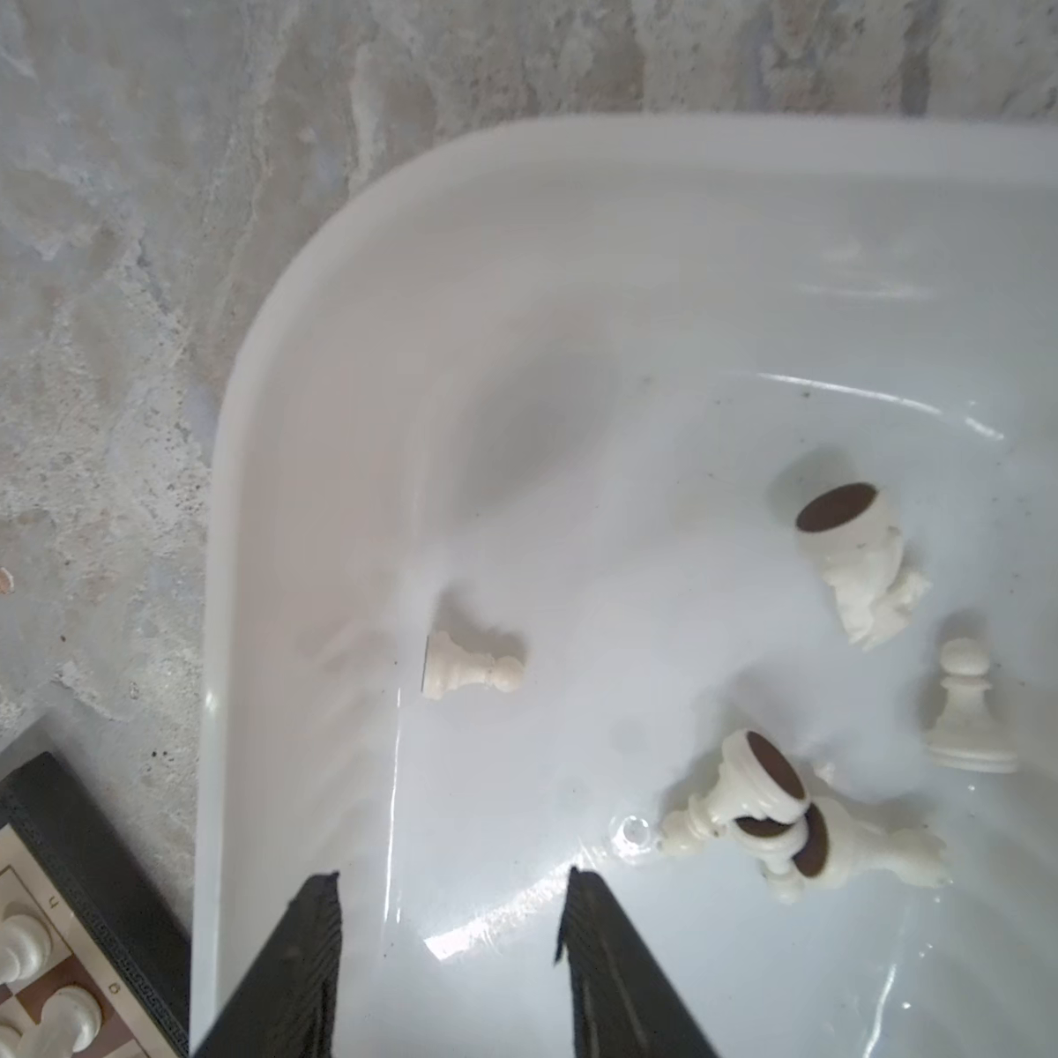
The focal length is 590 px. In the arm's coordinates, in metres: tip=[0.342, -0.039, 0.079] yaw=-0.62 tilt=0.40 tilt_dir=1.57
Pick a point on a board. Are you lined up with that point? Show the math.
Board: at (32, 857)
Where the gripper would land: (503, 739)
Error right in the image ≈ -0.140 m
Error up in the image ≈ -0.041 m
Image right, in the arm's axes = (cos(yaw), sin(yaw)) = (cos(-0.62), sin(-0.62)) = (0.814, -0.581)
Image up, in the arm's axes = (-sin(yaw), cos(yaw)) = (0.581, 0.814)
Move = error right × image right + error up × image up = -0.140 × (0.814, -0.581) + (-0.041) × (0.581, 0.814) = (-0.138, 0.048) m
Goal = tip + move = (0.342, -0.039) + (-0.138, 0.048) = (0.204, 0.009) m
Distance to move = √((-0.138)² + 0.048²) = 0.146 m
Lined up (within 0.02 m)? 0.146 ≥ 0.02, so no
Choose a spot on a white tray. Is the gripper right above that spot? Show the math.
White tray: at (596, 336)
Where the gripper would land: (503, 739)
Error right in the image ≈ 0.021 m
Error up in the image ≈ 0.093 m
Image right, in the arm's axes = (cos(yaw), sin(yaw)) = (cos(-0.62), sin(-0.62)) = (0.814, -0.581)
Image up, in the arm's axes = (-sin(yaw), cos(yaw)) = (0.581, 0.814)
Move = error right × image right + error up × image up = 0.021 × (0.814, -0.581) + 0.093 × (0.581, 0.814) = (0.071, 0.064) m
Goal = tip + move = (0.342, -0.039) + (0.071, 0.064) = (0.413, 0.025) m
Distance to move = √(0.071² + 0.064²) = 0.096 m
Lined up (within 0.02 m)? 0.096 ≥ 0.02, so no
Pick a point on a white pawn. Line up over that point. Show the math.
White pawn: at (966, 740)
Where the gripper would land: (503, 739)
Error right in the image ≈ 0.099 m
Error up in the image ≈ 0.013 m
Image right, in the arm's axes = (cos(yaw), sin(yaw)) = (cos(-0.62), sin(-0.62)) = (0.814, -0.581)
Image up, in the arm's axes = (-sin(yaw), cos(yaw)) = (0.581, 0.814)
Move = error right × image right + error up × image up = 0.099 × (0.814, -0.581) + 0.013 × (0.581, 0.814) = (0.088, -0.047) m
Goal = tip + move = (0.342, -0.039) + (0.088, -0.047) = (0.430, -0.086) m
Distance to move = √(0.088² + (-0.047)²) = 0.100 m
Lined up already (within 0.02 m)? 0.100 ≥ 0.02, so no
